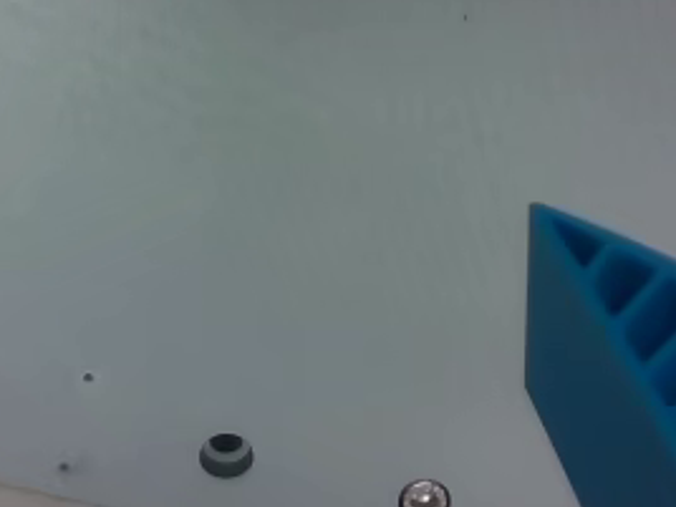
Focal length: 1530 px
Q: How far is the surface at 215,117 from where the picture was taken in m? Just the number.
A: 0.390
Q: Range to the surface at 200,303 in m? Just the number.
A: 0.414
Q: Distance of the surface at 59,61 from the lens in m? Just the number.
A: 0.380
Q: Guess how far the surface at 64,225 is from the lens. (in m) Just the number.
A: 0.400
